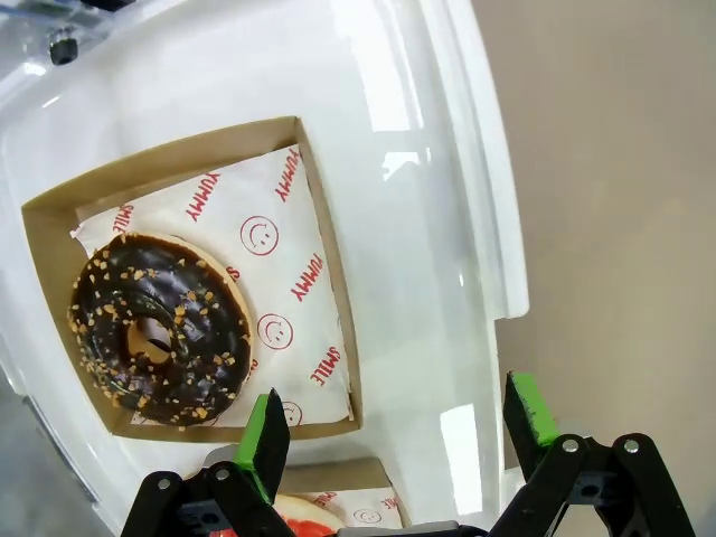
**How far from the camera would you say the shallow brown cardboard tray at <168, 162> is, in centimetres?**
15.1

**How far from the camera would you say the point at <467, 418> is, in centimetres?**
20.1

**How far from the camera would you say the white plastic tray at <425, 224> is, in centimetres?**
16.9

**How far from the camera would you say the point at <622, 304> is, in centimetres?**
18.7

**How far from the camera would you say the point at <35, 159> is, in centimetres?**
16.0

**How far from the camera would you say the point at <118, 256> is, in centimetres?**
15.0

